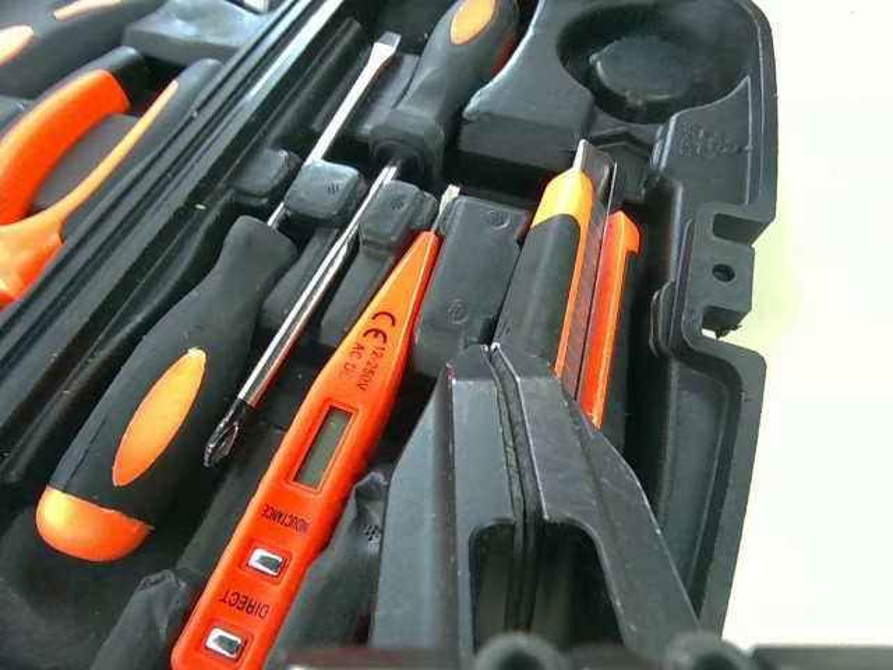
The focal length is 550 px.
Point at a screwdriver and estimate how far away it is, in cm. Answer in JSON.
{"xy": [116, 478], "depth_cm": 10.8}
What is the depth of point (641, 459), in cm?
11.4
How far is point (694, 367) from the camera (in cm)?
11.6
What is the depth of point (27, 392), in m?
0.12
